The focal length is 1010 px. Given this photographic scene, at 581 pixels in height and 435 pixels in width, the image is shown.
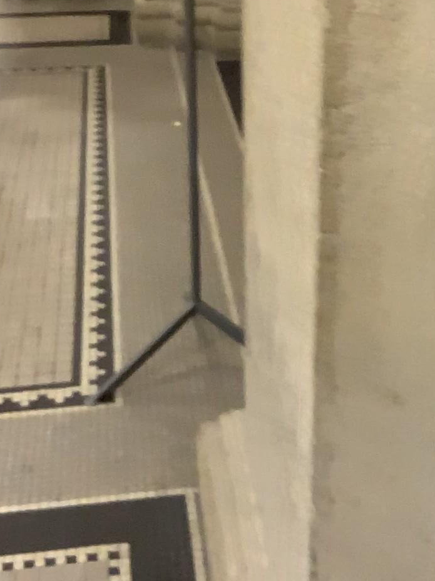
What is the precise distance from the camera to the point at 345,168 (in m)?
1.02

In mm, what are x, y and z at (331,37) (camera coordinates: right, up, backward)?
(111, 246, -964)

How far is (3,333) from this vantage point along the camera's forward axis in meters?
2.72

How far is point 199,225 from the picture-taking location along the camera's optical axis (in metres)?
2.34

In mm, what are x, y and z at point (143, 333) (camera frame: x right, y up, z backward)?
(-193, -112, -2684)

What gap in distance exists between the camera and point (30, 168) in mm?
3657

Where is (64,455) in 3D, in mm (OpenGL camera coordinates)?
(-339, -364, -2291)

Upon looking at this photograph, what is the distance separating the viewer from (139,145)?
3829mm

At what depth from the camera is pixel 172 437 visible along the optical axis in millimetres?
2333

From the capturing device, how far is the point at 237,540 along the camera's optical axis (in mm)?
1717

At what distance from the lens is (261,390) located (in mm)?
1694

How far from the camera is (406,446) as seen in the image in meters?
1.20
